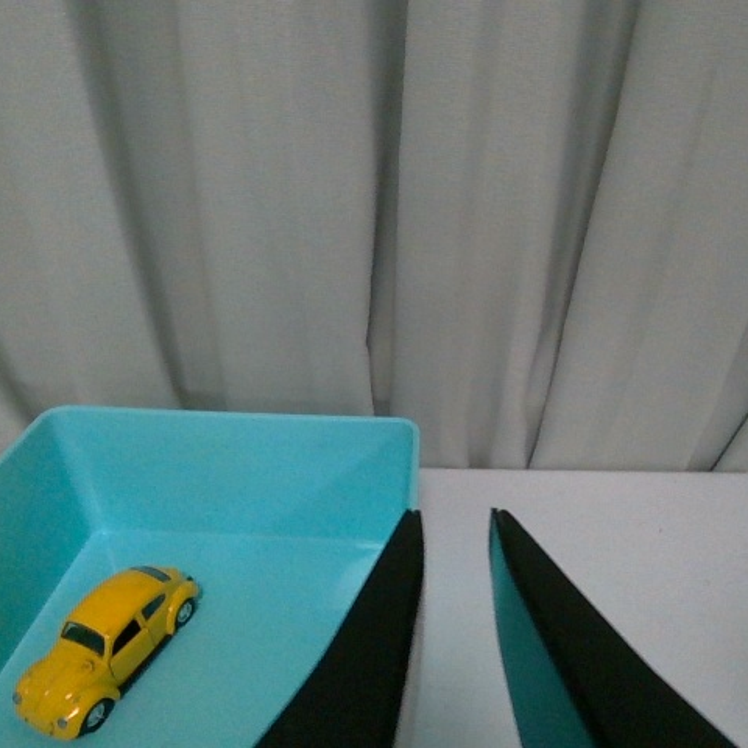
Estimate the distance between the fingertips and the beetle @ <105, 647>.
284 millimetres
